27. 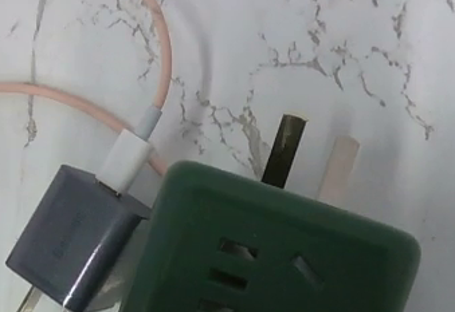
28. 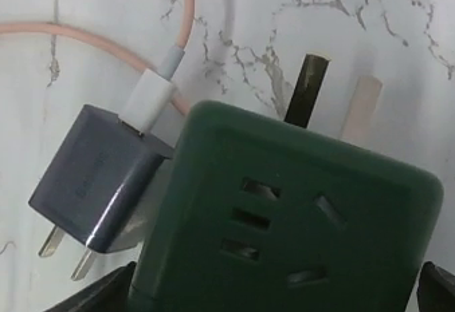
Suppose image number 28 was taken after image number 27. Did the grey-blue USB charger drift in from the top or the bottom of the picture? the bottom
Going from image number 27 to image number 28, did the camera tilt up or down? down
